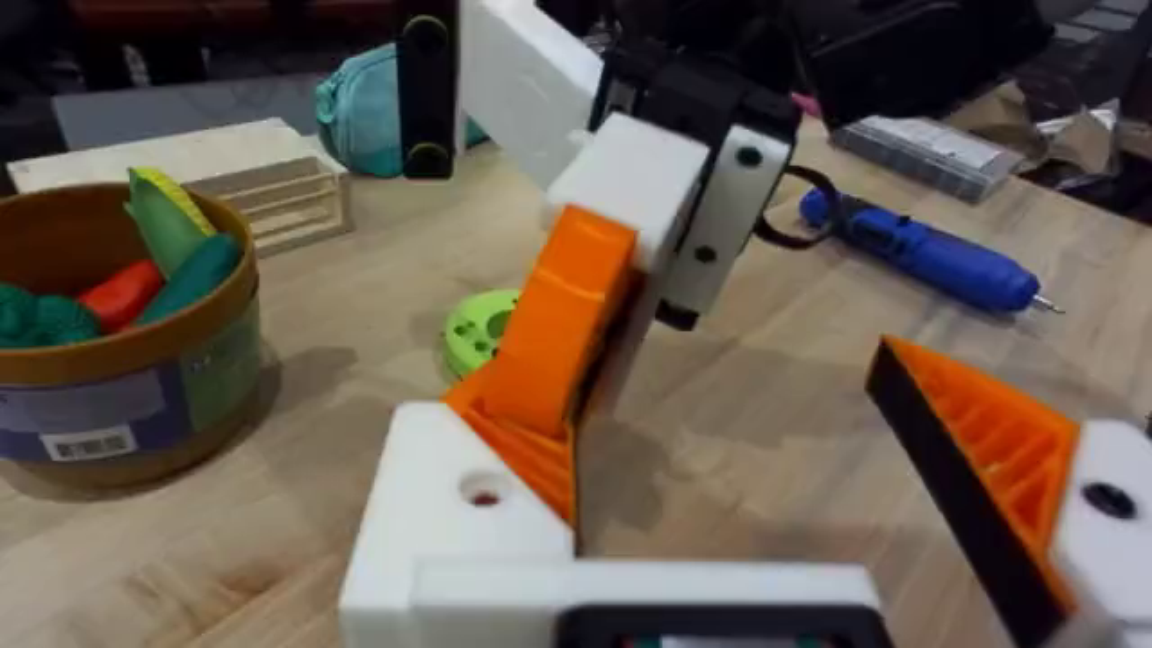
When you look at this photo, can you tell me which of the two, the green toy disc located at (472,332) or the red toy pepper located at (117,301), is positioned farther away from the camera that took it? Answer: green toy disc
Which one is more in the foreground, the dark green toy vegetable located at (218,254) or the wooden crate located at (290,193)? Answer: dark green toy vegetable
